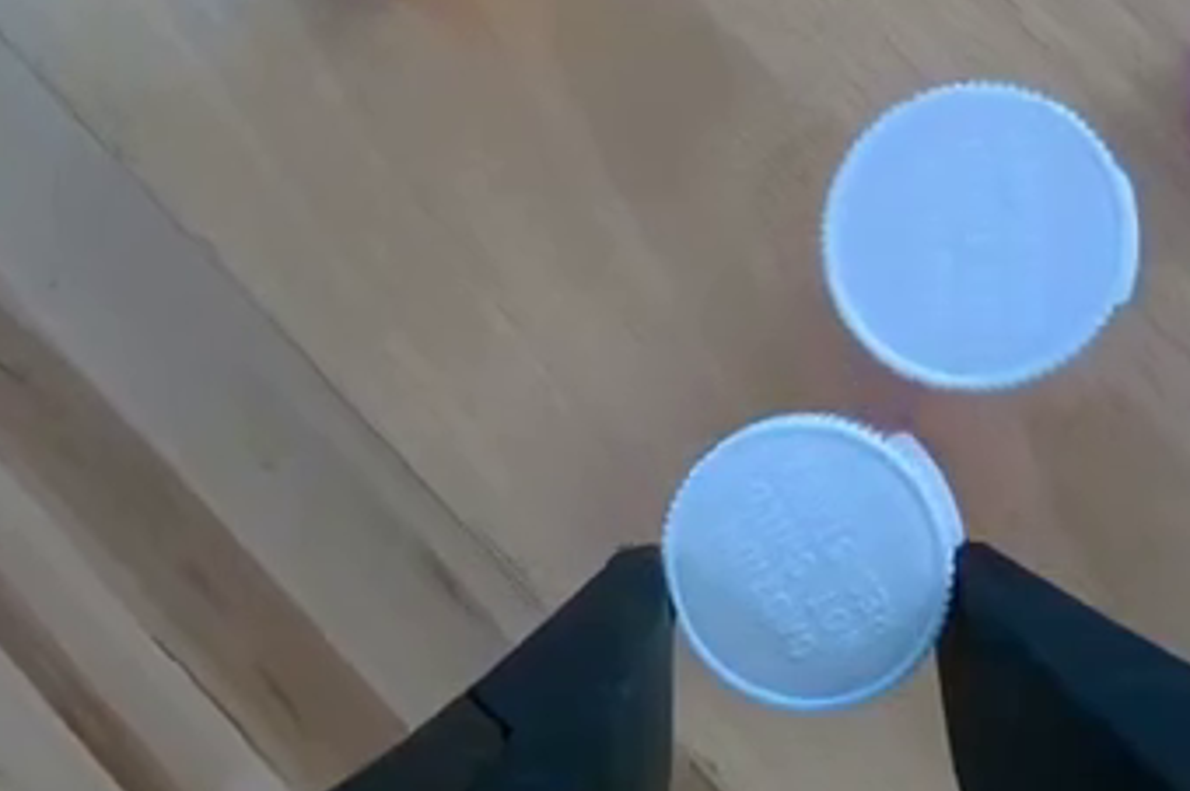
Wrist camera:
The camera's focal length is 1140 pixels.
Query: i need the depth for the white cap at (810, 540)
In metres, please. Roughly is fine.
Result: 0.10 m
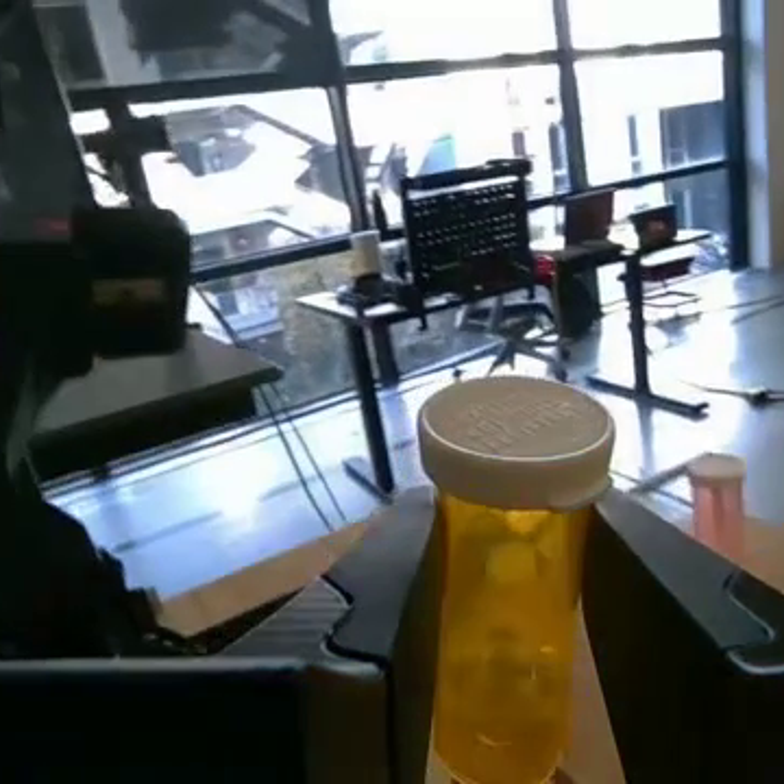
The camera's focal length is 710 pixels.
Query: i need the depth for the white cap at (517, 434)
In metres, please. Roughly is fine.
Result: 0.09 m
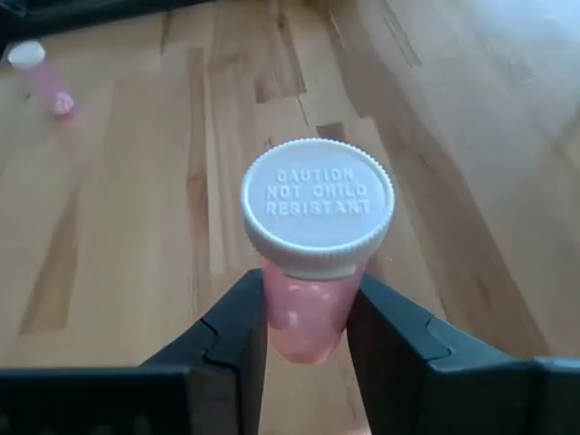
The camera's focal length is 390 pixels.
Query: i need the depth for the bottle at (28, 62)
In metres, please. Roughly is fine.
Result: 0.30 m
